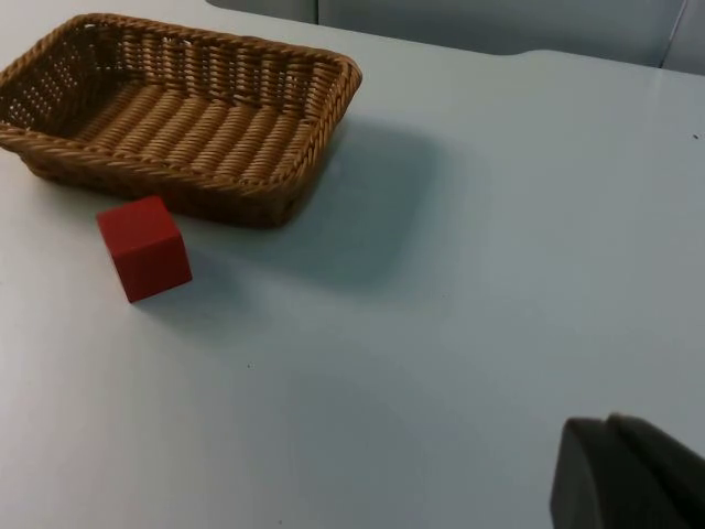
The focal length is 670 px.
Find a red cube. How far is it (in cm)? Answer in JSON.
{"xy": [143, 239], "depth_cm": 46.6}
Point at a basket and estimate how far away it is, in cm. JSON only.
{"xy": [126, 107], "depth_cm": 65.5}
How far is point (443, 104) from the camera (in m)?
0.674
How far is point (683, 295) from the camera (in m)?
0.512
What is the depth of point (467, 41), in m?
0.807
